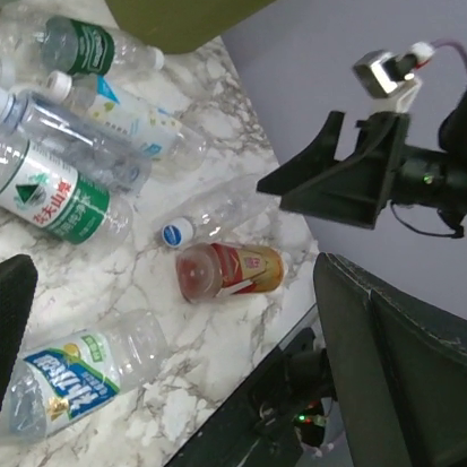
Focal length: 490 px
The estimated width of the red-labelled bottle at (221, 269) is 57 mm.
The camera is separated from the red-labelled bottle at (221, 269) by 549 mm.
